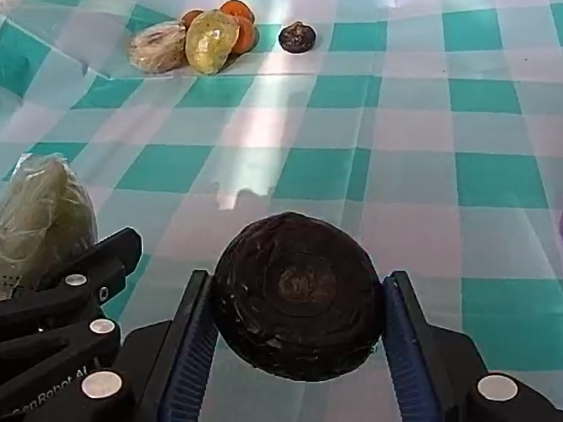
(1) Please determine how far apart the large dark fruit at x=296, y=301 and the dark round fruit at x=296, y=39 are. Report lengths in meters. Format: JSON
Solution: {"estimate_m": 0.408}
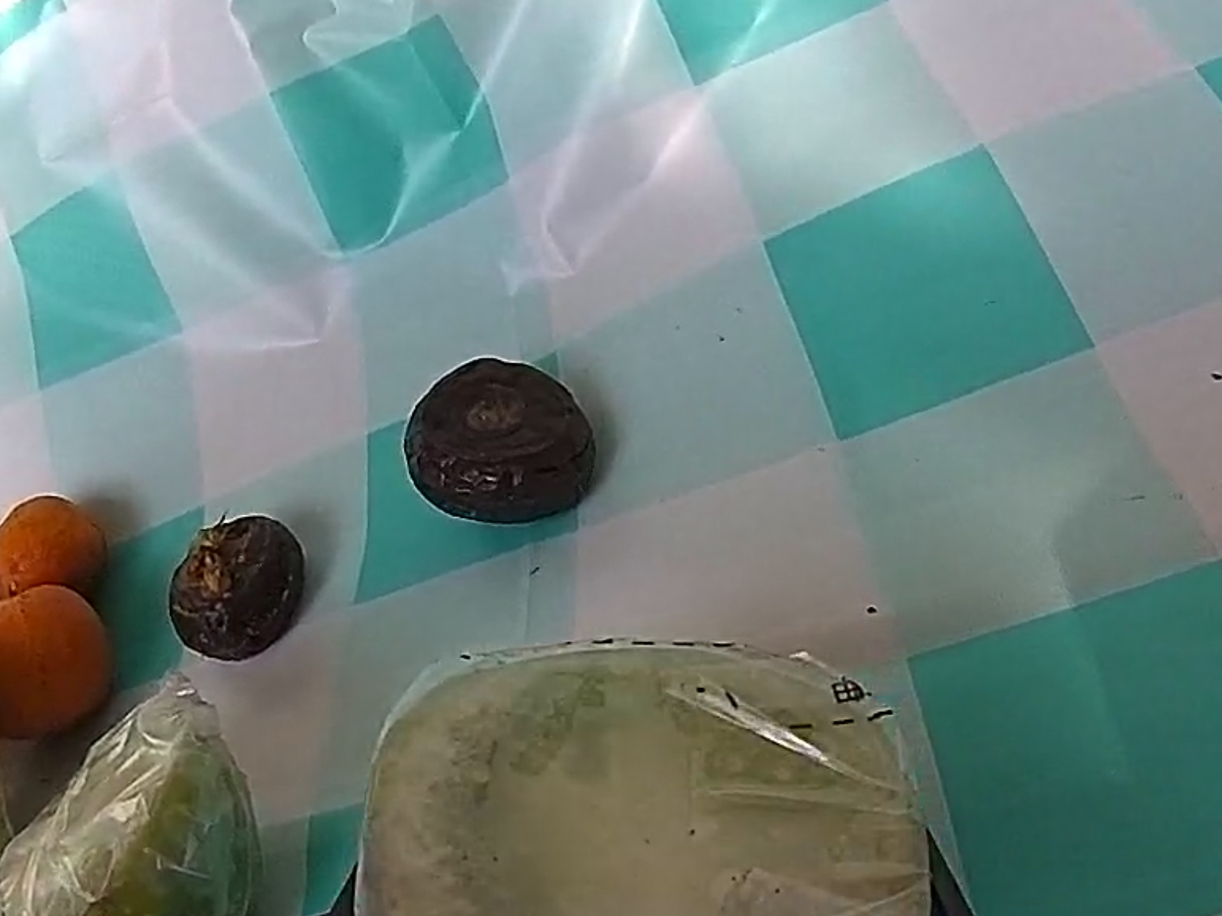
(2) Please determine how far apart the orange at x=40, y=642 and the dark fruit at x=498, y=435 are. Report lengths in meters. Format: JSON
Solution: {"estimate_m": 0.127}
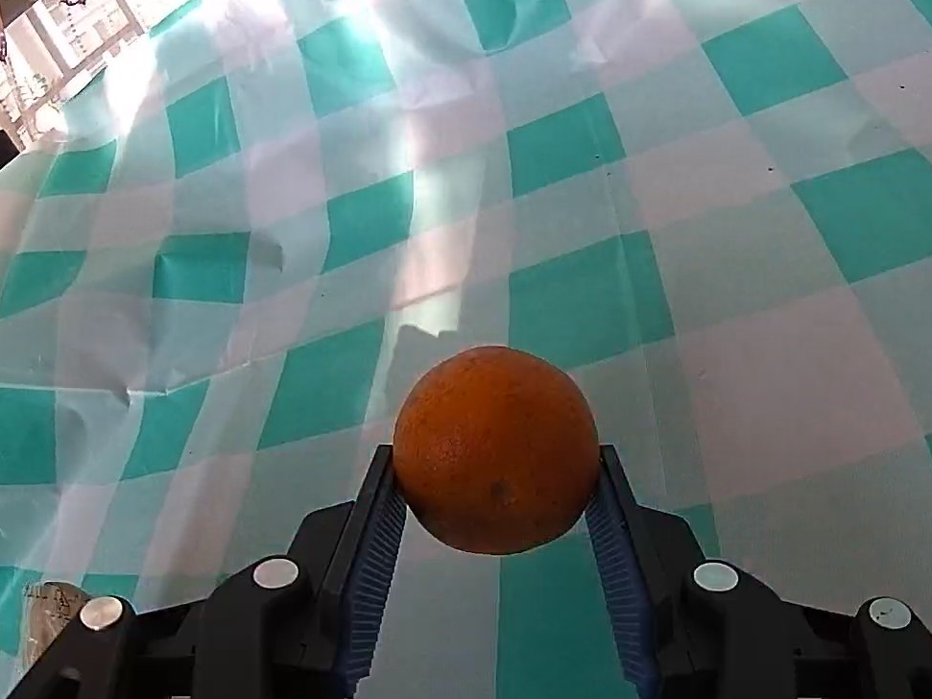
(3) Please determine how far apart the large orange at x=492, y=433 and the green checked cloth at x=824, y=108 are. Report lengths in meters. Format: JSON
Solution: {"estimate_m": 0.211}
